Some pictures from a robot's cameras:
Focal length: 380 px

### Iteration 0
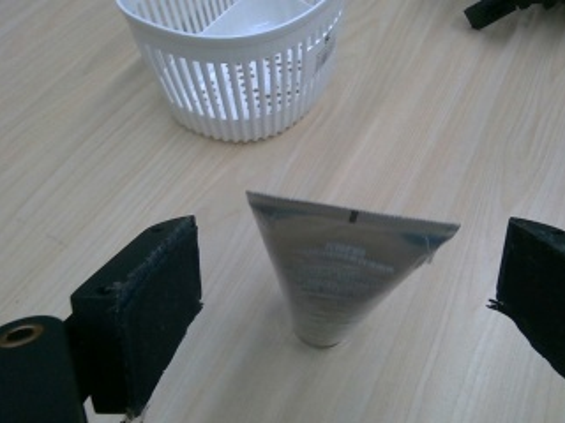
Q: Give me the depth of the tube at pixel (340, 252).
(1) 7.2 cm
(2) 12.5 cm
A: (2) 12.5 cm
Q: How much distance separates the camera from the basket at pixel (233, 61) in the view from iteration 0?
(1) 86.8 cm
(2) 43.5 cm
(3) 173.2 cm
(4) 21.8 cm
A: (4) 21.8 cm

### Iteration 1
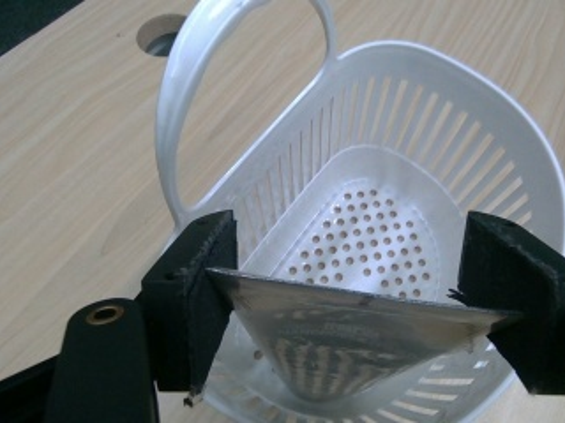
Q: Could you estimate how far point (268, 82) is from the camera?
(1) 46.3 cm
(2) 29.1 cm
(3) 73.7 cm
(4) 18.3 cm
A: (2) 29.1 cm

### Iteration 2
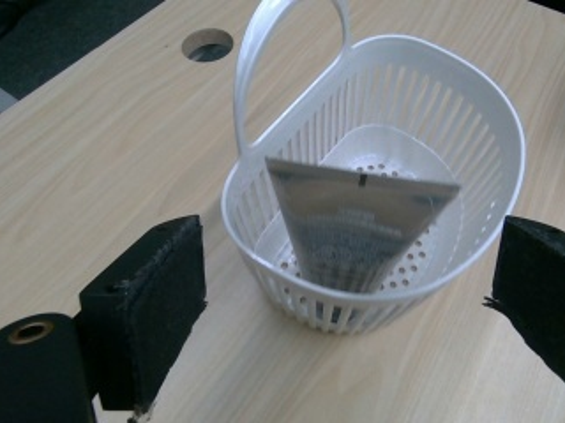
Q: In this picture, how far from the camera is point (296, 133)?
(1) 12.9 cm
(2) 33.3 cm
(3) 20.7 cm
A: (3) 20.7 cm
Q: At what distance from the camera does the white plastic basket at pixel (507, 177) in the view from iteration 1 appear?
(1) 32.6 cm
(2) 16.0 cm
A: (2) 16.0 cm
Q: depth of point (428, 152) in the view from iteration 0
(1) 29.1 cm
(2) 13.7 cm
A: (1) 29.1 cm
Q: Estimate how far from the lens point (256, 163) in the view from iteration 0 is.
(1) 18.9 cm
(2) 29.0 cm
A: (2) 29.0 cm
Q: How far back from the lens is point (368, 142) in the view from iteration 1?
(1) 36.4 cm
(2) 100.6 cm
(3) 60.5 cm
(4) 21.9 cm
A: (4) 21.9 cm
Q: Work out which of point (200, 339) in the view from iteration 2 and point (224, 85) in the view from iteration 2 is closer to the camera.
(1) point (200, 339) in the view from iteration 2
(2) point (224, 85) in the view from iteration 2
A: (1) point (200, 339) in the view from iteration 2
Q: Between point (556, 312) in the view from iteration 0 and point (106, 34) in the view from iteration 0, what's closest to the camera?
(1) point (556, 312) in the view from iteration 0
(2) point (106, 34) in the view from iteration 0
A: (1) point (556, 312) in the view from iteration 0
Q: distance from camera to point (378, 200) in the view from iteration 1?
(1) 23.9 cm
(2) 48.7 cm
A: (1) 23.9 cm
